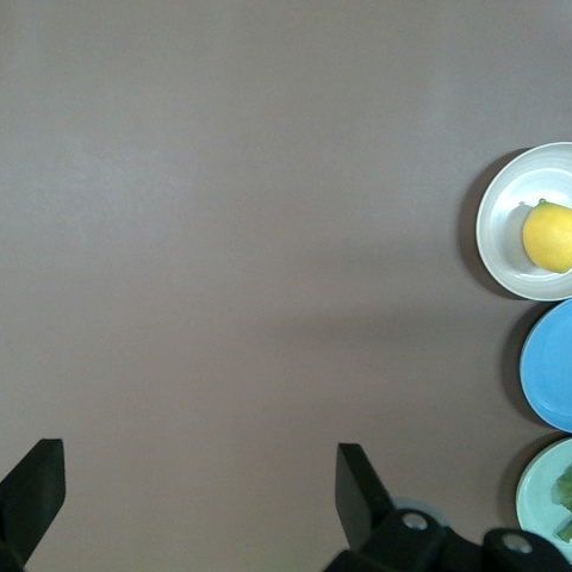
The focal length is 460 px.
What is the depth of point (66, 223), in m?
0.603
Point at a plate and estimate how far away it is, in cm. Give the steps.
Location: (564, 358)
Opposite edges: (563, 302), (563, 429)
Apparent span = 429 - 302 = 127 px
Real span ≈ 17.2 cm
Distance = focal length × real span / apparent span = 460 × 17.2 / 127 = 62.3 cm
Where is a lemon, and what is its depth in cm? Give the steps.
Location: (555, 232)
Opposite edges: (545, 269), (565, 208)
Apparent span = √((565 - 545)² + (269 - 208)²) = 64 px
Real span ≈ 7.5 cm
Distance = focal length × real span / apparent span = 460 × 7.5 / 64 = 53.9 cm
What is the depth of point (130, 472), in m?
0.651
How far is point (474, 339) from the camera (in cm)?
61.6
